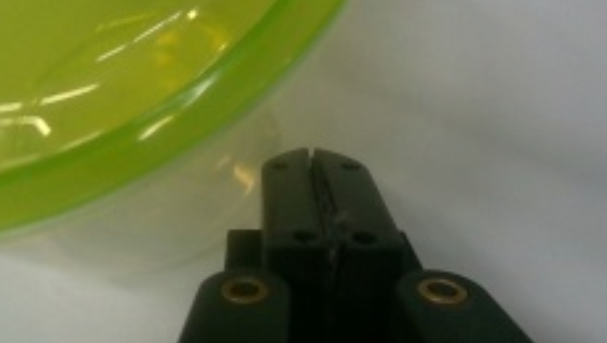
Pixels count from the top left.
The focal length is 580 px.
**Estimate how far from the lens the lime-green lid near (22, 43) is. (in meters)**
0.142

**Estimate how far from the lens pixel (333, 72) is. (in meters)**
0.143

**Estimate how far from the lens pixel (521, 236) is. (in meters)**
0.125

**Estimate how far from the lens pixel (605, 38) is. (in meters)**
0.145

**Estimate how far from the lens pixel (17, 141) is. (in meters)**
0.126

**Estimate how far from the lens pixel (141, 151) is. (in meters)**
0.112

